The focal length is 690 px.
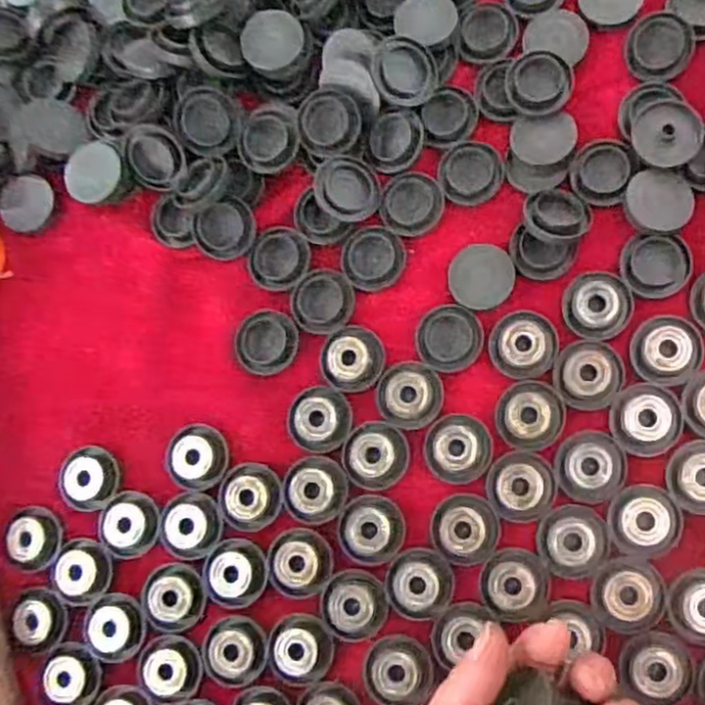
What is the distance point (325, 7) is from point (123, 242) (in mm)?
164

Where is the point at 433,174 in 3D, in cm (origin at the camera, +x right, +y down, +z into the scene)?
(4.3, -8.9, 35.4)

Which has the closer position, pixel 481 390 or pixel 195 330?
pixel 481 390

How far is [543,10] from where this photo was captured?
35.4cm

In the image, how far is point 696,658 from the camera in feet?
0.905

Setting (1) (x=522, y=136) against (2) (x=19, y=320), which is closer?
(1) (x=522, y=136)

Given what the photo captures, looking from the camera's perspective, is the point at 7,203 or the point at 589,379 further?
the point at 7,203

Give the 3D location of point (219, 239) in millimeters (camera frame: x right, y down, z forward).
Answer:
(-65, -58, 384)

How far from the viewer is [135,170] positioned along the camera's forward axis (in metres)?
0.399

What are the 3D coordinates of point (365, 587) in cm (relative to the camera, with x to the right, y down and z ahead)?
(0.7, 11.4, 33.1)

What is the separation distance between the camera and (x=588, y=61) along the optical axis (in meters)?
0.337

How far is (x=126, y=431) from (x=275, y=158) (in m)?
0.164

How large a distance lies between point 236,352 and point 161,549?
107 millimetres

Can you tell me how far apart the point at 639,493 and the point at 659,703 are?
0.093m

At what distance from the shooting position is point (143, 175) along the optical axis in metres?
0.397

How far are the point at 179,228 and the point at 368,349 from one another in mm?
123

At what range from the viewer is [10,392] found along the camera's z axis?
1.347 ft

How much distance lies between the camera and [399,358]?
344 millimetres

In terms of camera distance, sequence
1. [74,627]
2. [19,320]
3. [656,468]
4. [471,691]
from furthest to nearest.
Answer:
[19,320]
[74,627]
[656,468]
[471,691]

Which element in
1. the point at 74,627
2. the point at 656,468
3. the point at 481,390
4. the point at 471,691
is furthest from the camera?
the point at 74,627

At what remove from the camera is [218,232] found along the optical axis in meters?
0.384

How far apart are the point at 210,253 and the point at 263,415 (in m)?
0.092

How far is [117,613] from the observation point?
371 millimetres
